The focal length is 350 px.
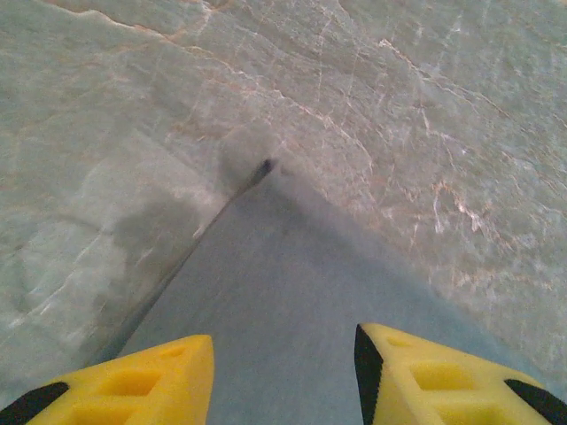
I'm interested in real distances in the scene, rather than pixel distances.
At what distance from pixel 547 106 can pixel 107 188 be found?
0.830 ft

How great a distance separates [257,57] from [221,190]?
0.063 m

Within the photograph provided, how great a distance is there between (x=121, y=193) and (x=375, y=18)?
0.151 meters

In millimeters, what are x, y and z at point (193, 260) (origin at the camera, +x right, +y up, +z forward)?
(-35, -20, 143)

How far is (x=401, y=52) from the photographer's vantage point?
0.182m

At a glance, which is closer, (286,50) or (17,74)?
(17,74)

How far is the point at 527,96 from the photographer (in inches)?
8.26

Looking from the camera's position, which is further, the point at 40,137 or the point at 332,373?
the point at 332,373

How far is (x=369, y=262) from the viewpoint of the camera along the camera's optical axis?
17.0 centimetres

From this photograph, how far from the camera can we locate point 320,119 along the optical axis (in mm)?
165

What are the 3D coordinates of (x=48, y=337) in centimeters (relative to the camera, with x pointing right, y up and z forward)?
(-8.4, -4.5, 12.6)

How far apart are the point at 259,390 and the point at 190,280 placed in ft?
0.187

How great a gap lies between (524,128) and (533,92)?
0.025 meters

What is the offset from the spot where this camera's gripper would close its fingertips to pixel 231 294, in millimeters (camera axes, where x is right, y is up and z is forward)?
(-21, 0, 54)

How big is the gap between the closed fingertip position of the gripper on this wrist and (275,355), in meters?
0.065

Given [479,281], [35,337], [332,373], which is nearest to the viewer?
[35,337]

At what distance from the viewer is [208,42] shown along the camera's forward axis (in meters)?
0.150

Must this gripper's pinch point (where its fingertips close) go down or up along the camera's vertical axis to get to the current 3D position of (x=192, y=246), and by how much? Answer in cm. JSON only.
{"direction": "up", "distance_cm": 2.1}

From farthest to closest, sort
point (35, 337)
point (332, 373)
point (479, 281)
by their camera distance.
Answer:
point (479, 281), point (332, 373), point (35, 337)

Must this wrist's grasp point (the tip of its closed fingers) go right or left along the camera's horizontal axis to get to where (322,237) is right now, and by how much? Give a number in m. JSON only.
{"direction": "right", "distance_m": 0.019}

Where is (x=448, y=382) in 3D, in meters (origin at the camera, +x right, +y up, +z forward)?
(0.035, -0.035, 0.071)

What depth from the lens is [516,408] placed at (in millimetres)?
55

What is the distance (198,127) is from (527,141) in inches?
7.63

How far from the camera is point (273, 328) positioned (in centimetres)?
15.3

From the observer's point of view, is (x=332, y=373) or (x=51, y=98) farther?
(x=332, y=373)

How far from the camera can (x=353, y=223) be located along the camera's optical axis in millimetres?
168

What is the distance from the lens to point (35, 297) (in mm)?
125
